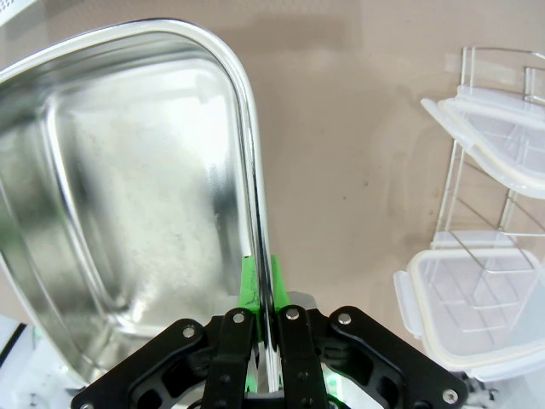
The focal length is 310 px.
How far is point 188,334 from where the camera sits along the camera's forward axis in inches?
3.86

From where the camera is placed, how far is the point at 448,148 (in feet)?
0.898

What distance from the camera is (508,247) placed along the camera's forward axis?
293 millimetres

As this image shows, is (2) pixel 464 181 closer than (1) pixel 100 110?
No

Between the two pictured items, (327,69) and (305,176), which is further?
(305,176)

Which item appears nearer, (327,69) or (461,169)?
(327,69)

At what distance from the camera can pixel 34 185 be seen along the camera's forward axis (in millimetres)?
235

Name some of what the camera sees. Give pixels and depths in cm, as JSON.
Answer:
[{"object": "lids", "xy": [477, 316], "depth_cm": 23.7}]

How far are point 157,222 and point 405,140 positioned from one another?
257 millimetres

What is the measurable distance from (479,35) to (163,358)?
1.148ft

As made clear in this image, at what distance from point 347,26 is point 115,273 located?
0.362 m

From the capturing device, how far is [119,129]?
0.247 metres

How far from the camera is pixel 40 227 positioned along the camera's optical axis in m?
0.246

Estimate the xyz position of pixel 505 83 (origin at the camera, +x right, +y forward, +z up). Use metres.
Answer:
(0.240, 0.236, 0.131)

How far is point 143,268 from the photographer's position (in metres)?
0.331

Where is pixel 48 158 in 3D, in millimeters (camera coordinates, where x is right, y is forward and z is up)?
(-223, 248, 51)

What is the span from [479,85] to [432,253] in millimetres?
180

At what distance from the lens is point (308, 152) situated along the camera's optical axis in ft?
0.947
